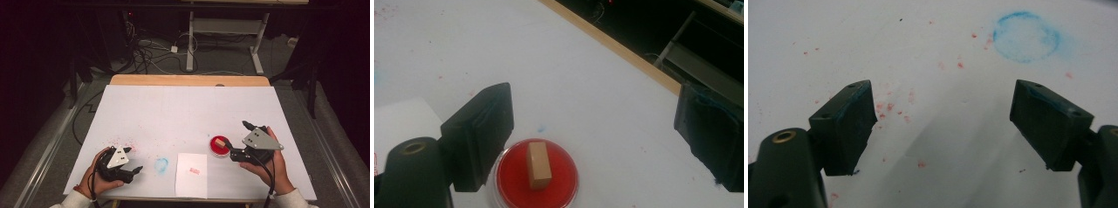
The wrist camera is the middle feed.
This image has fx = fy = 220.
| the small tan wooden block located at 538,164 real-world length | 1.5 inches. |
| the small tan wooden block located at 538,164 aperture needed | 0.7 inches. |
